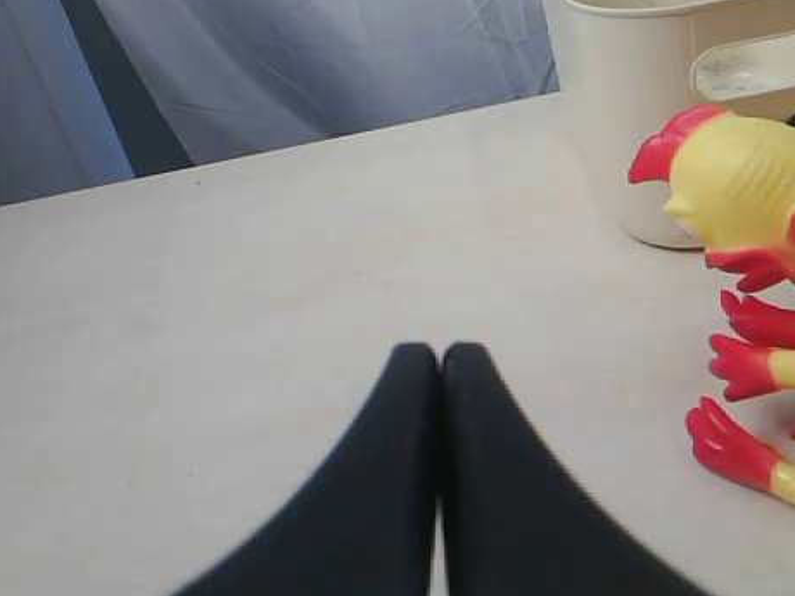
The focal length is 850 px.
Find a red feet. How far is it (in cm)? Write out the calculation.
Pixel: (725, 448)
Opposite edges: (713, 470), (746, 430)
Size in the image = √((746 - 713)² + (470 - 430)²) = 52 px
Physical size ≈ 2.1 cm
Distance = focal length · physical size / size in the image = 850 · 2.1 / 52 = 34.3 cm
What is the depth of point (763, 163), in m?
0.278
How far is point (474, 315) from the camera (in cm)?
46.0
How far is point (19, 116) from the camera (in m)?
1.048
